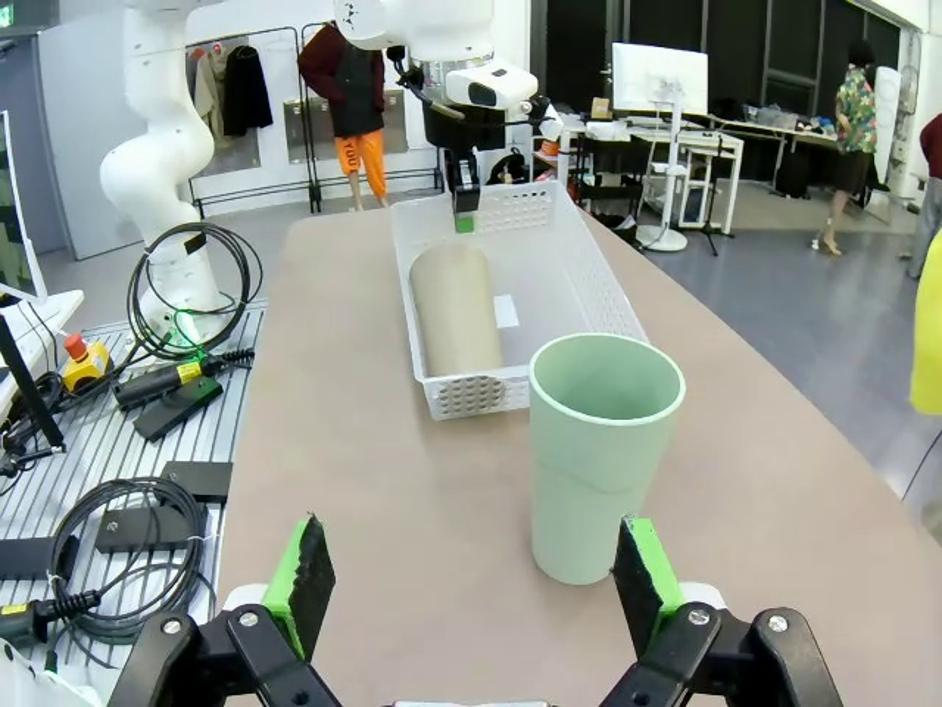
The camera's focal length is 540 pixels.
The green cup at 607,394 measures 7.2 centimeters across.
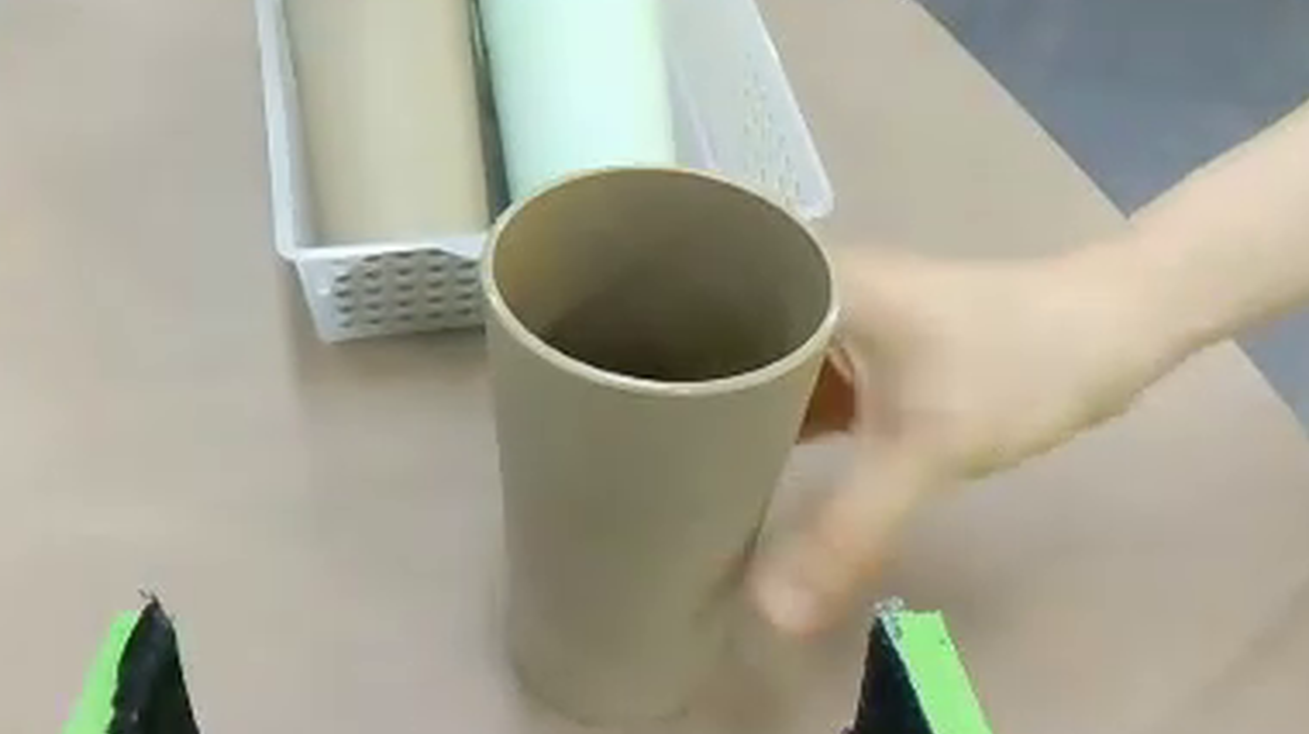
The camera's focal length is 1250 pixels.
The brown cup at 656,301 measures 7.3 centimeters across.
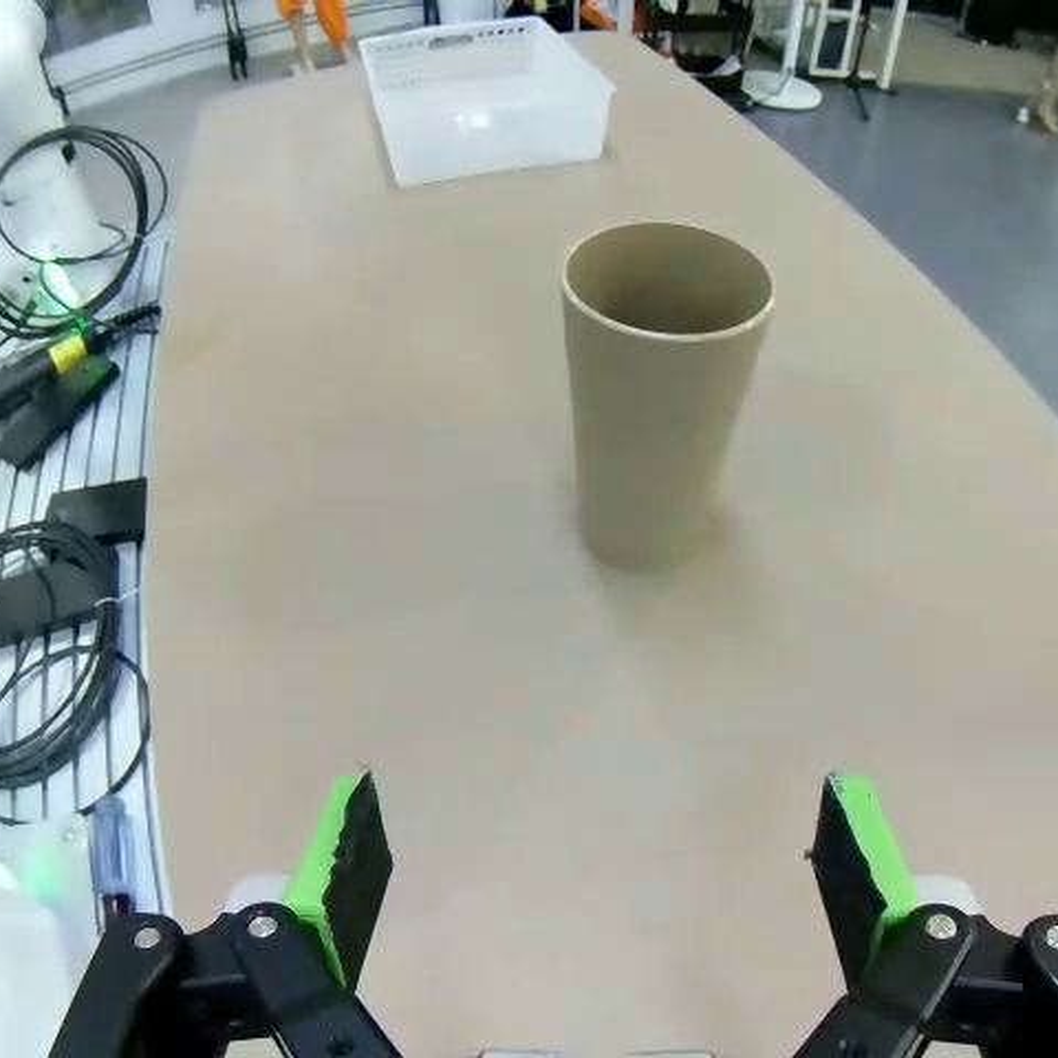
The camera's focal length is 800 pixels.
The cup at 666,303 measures 7.3 centimeters across.
